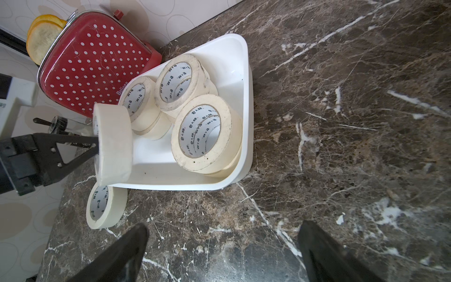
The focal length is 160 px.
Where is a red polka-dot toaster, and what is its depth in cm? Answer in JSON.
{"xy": [96, 56], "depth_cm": 38.3}
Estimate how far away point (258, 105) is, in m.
0.29
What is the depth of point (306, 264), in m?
0.09
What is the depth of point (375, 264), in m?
0.17
